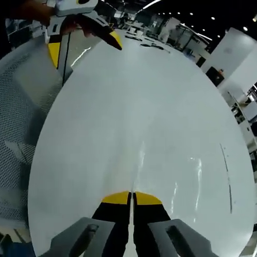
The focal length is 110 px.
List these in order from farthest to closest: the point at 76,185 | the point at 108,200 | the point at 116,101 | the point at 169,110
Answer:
the point at 169,110
the point at 116,101
the point at 76,185
the point at 108,200

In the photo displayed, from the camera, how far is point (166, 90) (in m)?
0.39

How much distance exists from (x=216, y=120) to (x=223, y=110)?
0.931ft

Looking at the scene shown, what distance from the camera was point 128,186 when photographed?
0.584ft

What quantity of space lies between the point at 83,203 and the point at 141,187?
10.7cm

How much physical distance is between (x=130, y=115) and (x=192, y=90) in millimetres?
443

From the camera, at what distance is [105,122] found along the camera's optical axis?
23.2 cm

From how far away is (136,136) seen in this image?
0.783 ft

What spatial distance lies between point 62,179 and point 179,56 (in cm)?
140.2

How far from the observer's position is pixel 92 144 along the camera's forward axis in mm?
199

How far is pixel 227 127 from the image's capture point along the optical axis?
0.48 meters

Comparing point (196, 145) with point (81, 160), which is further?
point (196, 145)

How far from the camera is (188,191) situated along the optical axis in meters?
0.20

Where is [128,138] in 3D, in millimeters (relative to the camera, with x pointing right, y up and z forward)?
(-1, -21, 229)

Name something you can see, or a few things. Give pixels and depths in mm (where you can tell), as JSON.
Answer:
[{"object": "mesh chair", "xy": [2, 134]}, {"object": "bag", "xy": [140, 156], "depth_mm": 216}, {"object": "zip strip", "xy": [230, 199]}]

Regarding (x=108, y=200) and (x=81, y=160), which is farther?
(x=81, y=160)

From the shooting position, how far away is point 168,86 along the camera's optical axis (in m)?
0.42

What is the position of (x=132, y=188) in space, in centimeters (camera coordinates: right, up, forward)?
(0.7, -10.5, 17.7)
